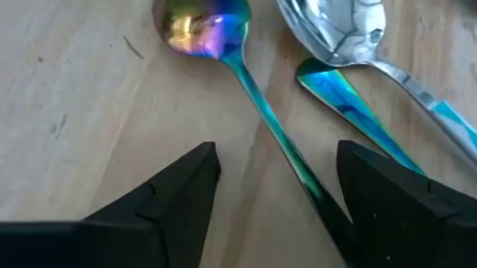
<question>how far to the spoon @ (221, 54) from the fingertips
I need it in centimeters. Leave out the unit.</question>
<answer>3.8</answer>
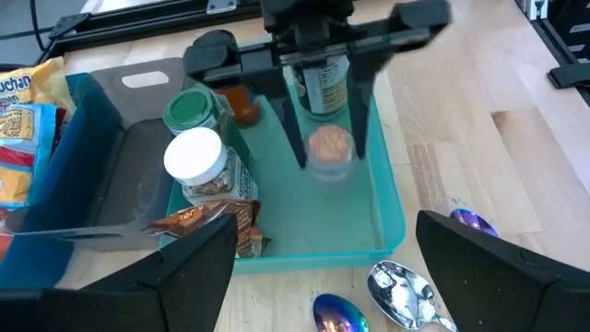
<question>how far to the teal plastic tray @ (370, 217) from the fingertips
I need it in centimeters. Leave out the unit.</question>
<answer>18.1</answer>
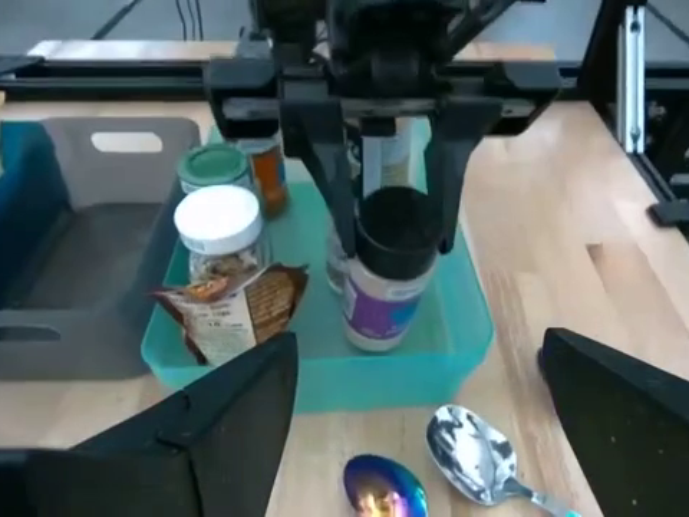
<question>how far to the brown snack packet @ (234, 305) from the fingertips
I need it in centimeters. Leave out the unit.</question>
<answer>12.8</answer>
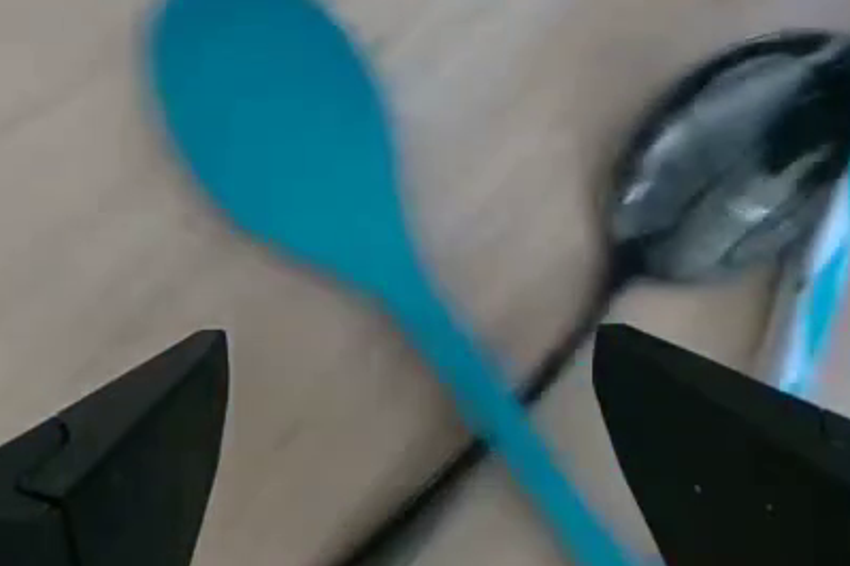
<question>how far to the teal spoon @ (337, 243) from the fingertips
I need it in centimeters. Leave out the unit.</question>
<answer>2.5</answer>
